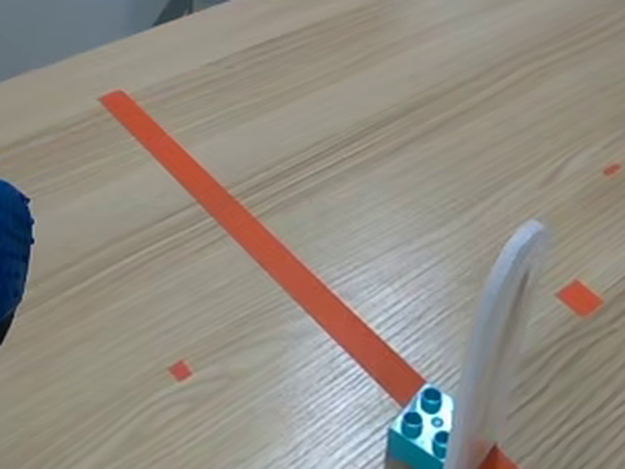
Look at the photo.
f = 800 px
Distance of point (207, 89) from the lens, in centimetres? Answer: 57.0
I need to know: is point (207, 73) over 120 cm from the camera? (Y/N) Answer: N
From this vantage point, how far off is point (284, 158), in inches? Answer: 20.4
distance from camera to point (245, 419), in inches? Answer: 15.0
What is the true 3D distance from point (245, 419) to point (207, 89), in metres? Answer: 0.274
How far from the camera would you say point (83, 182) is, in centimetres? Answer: 49.6
